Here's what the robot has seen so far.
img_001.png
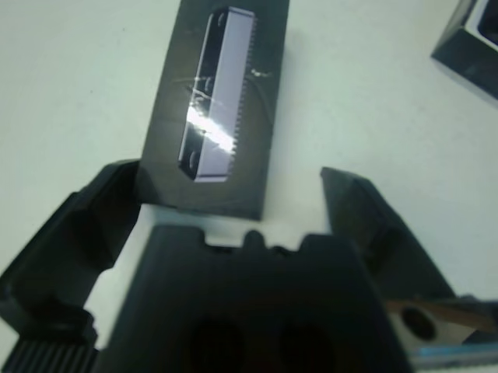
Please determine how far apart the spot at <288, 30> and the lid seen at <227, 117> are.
8.7 centimetres

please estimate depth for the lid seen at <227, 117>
10.4 centimetres from the camera.

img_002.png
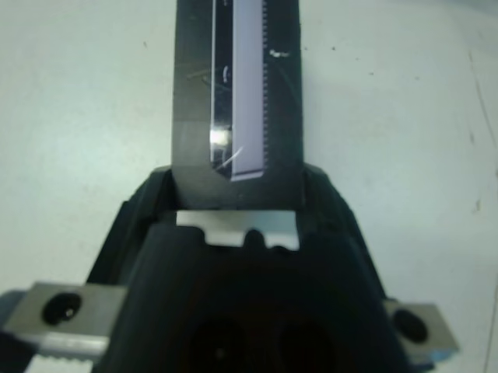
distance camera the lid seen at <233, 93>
10.0 centimetres.

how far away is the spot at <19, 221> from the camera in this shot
12.2 centimetres.

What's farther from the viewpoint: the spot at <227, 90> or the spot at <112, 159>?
I'd go with the spot at <112, 159>.

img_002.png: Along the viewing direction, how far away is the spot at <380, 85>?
Estimated at 15.9 centimetres.

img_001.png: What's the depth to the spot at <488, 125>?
The camera is 12.9 centimetres from the spot at <488, 125>.

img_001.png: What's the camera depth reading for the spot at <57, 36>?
Around 14.6 centimetres.

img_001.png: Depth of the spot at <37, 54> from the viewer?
It's 14.4 centimetres away.

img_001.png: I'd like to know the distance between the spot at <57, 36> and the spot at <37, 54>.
About 1.7 centimetres.

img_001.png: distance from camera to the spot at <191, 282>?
That's 4.6 centimetres.

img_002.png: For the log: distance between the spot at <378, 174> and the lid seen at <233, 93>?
11.1 centimetres or so.

